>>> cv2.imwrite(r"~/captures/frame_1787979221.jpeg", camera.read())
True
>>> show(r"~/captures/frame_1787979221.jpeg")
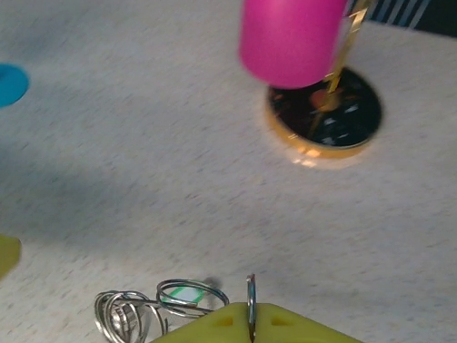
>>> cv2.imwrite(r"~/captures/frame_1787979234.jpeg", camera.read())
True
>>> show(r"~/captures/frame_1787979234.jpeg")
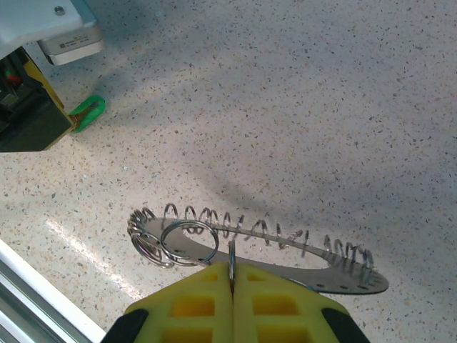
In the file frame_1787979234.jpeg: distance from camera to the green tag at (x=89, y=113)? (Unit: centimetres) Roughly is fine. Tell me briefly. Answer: 28 centimetres, roughly.
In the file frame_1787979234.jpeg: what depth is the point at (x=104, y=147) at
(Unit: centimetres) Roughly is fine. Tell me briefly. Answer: 28 centimetres, roughly.
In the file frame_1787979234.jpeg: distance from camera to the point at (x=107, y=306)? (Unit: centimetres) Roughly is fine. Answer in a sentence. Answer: Its depth is about 26 centimetres.
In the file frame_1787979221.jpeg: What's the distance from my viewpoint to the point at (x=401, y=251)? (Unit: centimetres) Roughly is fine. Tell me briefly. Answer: 37 centimetres from the camera.
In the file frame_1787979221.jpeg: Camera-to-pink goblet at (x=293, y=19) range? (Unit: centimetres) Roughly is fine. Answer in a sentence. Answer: It's about 25 centimetres away.
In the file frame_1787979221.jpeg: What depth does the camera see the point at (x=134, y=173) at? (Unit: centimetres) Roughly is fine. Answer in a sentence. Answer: I'd say 41 centimetres.
